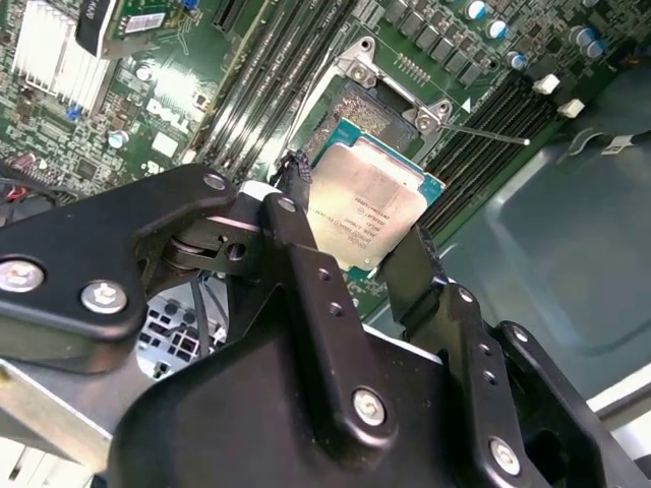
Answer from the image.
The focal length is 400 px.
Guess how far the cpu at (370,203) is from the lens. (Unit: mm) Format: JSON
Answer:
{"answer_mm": 149}
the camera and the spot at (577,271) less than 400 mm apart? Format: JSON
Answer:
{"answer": true}
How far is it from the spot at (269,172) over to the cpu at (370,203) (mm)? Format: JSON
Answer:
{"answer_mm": 120}
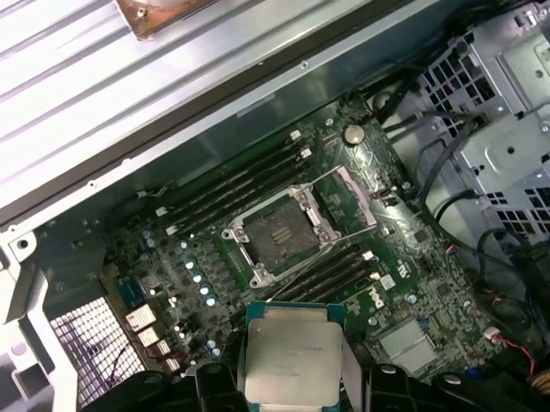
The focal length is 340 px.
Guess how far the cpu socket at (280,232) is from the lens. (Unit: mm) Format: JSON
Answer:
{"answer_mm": 339}
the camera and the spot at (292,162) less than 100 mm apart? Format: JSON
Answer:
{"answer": false}
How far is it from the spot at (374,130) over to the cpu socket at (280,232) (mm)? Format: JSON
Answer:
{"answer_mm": 141}
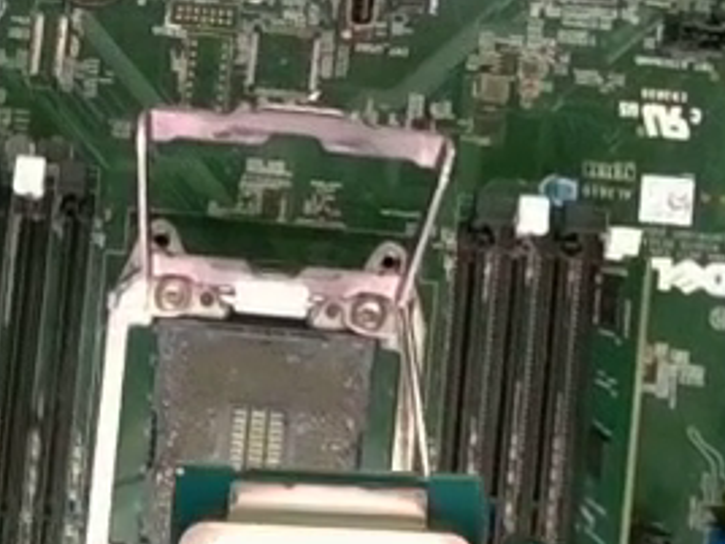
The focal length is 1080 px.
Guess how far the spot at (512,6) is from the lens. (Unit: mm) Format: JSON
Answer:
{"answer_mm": 263}
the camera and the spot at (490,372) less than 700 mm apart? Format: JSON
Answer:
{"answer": true}
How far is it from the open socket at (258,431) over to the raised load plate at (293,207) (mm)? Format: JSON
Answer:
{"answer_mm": 54}
